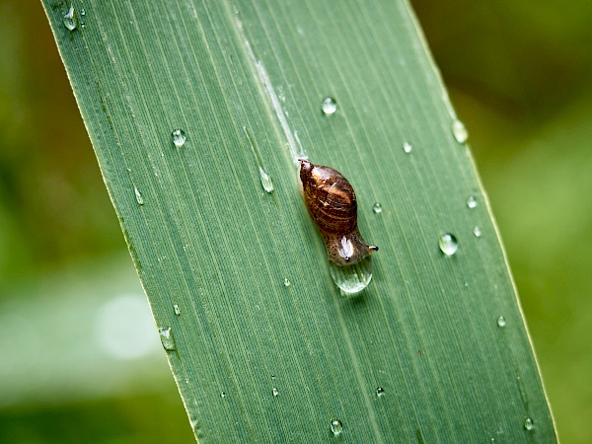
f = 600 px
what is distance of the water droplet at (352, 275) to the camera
about 5.4 centimeters
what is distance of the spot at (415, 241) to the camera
about 5.7 centimeters
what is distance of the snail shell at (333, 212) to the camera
about 5.2 centimeters
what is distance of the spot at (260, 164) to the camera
about 5.4 centimeters
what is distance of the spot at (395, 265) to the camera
about 5.6 centimeters
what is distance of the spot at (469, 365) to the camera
about 5.6 centimeters
